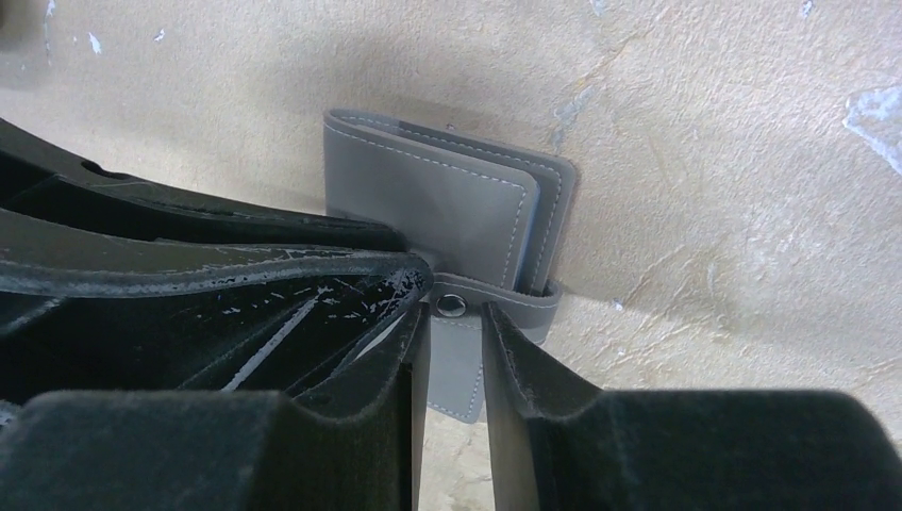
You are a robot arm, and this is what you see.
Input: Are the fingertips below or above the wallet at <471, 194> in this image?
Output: below
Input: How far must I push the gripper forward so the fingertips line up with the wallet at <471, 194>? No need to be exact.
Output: 2cm
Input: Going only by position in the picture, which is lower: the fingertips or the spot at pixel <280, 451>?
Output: the spot at pixel <280, 451>
